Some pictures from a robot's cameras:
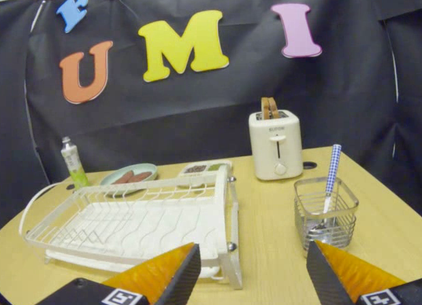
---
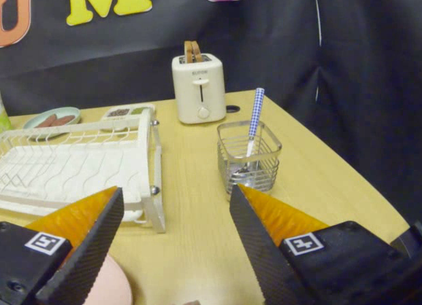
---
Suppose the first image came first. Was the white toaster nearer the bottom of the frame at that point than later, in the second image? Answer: yes
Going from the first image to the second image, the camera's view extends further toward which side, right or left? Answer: right
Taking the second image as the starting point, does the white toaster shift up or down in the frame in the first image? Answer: down
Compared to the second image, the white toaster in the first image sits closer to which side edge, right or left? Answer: right
